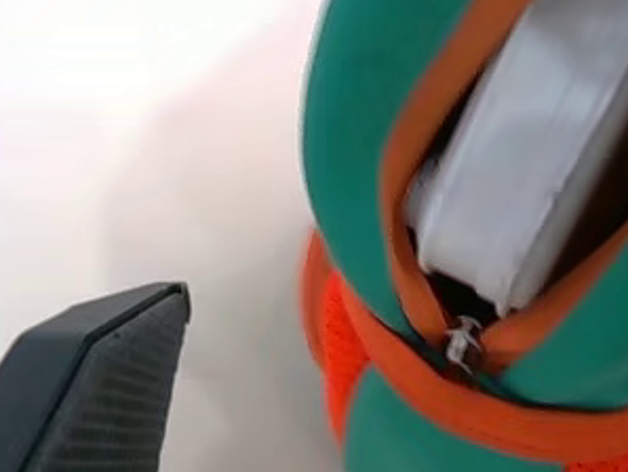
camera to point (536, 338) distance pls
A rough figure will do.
5 in

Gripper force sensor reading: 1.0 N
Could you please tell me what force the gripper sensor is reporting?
The gripper force sensor is reporting 1.0 N.

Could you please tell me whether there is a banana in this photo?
No, there is no banana in view.

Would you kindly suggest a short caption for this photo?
White object inside an open green and orange pouch

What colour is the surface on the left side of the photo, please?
White or off-white

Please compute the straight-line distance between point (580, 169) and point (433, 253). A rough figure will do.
1 in

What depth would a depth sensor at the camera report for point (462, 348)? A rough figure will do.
5 in

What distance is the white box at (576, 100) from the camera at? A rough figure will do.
4 in

